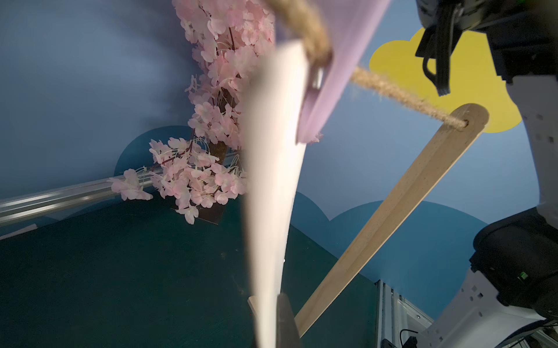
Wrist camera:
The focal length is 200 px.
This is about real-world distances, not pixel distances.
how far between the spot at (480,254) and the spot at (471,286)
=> approx. 1.9 inches
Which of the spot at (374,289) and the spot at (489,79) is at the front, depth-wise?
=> the spot at (489,79)
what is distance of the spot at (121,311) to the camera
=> approx. 13.2 inches
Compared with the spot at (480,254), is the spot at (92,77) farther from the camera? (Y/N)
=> Y
